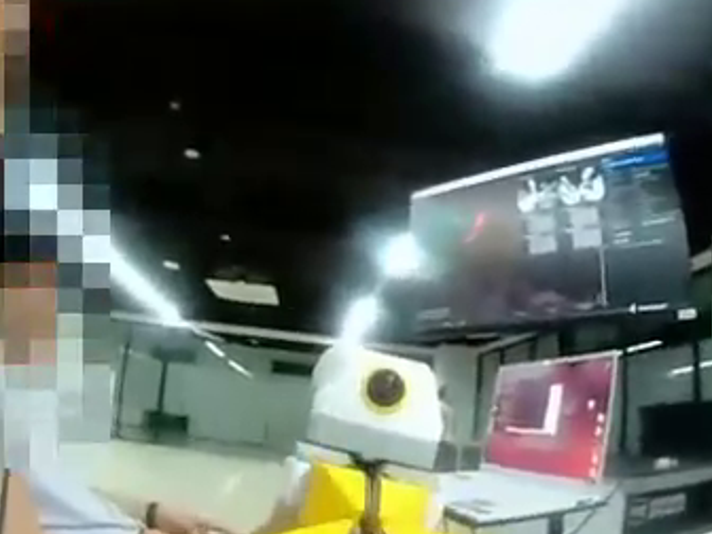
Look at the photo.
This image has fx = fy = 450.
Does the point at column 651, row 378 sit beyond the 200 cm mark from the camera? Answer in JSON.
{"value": true}
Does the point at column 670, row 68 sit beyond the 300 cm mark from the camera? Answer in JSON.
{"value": false}
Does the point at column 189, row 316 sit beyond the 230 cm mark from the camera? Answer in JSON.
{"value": true}
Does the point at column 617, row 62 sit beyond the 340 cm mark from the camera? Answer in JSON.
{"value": false}
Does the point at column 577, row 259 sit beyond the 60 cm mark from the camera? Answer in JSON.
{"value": true}
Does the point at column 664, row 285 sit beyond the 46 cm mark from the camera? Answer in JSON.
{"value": true}
